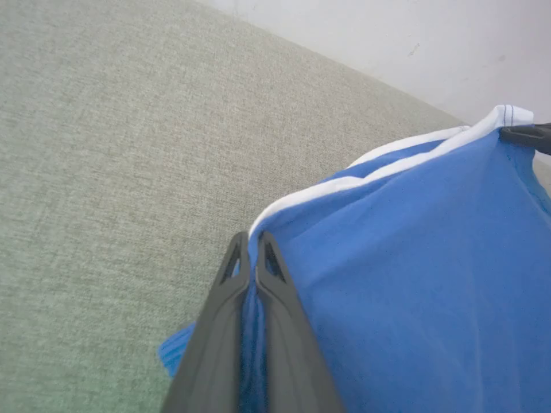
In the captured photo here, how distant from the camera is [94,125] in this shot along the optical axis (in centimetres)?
13.2

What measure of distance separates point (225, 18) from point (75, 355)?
0.24m

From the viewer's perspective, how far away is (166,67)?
0.17 metres

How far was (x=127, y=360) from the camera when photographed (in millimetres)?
96

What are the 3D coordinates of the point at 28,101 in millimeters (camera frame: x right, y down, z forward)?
(-118, -51, 126)

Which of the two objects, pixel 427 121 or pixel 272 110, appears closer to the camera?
pixel 272 110

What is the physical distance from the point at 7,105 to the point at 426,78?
1.670 feet

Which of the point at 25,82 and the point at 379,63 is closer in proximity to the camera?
the point at 25,82

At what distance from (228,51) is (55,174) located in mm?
142

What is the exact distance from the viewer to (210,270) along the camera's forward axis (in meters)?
0.12

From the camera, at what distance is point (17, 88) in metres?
0.13

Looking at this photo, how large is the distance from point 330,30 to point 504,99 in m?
0.32

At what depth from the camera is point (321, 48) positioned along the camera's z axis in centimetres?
41.2

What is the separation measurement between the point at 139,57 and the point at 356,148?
149 millimetres

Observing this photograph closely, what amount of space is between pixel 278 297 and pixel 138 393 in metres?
0.07

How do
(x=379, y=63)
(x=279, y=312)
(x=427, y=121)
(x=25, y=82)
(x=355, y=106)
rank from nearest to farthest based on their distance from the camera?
1. (x=279, y=312)
2. (x=25, y=82)
3. (x=355, y=106)
4. (x=427, y=121)
5. (x=379, y=63)

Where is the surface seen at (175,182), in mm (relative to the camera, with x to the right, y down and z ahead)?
(-47, -11, 132)

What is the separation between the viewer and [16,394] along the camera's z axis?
0.08 metres

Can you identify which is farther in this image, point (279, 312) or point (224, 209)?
point (224, 209)

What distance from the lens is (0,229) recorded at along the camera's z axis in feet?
0.32

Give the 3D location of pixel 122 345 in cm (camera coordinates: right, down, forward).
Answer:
(-5.4, 4.9, 9.8)

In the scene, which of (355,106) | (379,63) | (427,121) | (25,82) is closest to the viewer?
(25,82)

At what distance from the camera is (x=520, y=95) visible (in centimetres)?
46.6
